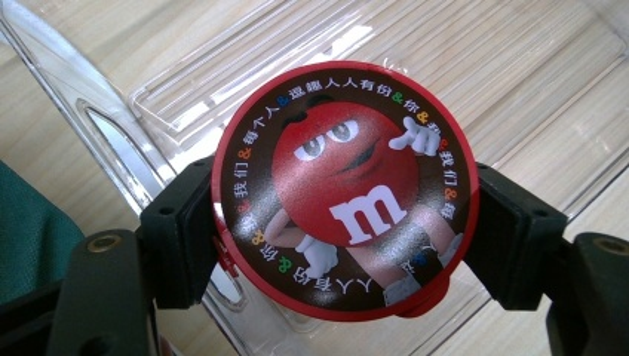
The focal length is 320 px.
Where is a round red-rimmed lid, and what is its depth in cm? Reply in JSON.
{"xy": [346, 180], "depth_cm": 8.3}
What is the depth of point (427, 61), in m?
0.18
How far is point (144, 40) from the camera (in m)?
0.18
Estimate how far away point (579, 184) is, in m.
0.18
